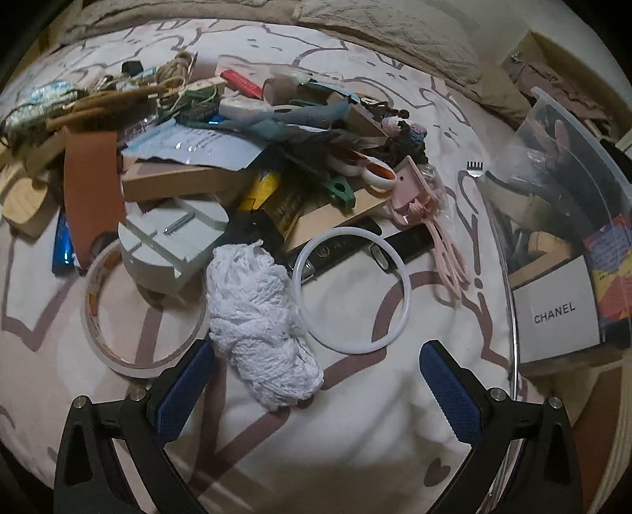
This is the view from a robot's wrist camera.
viewer distance to pixel column 463, row 353 = 6.4 in
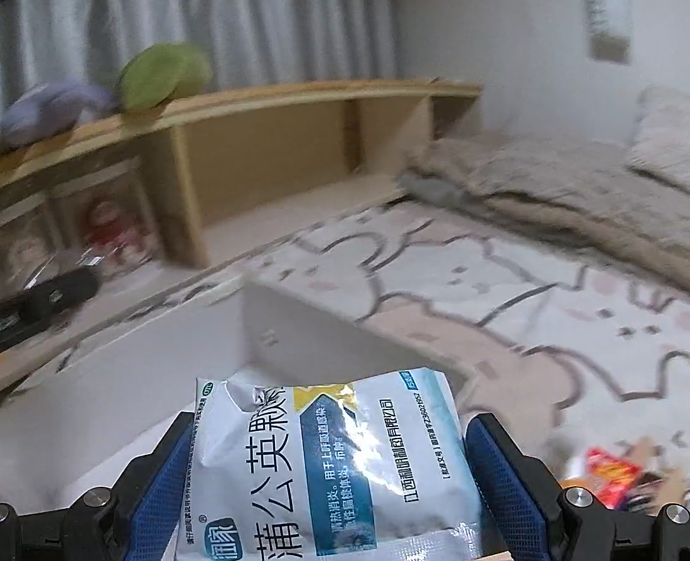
viewer distance to pixel column 650, row 187 = 25.5 in
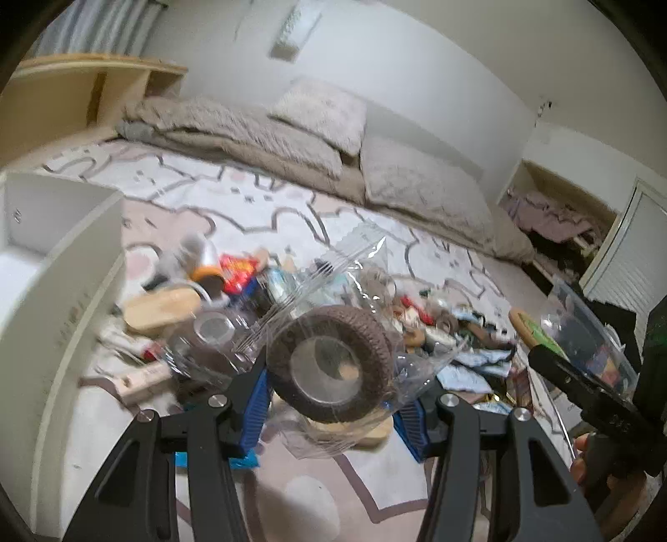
viewer distance to pixel column 263, row 473 = 6.4 in
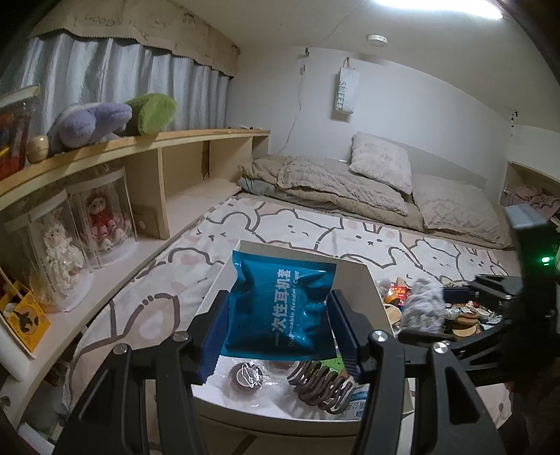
viewer distance to pixel column 343, row 104 = 40.9 in
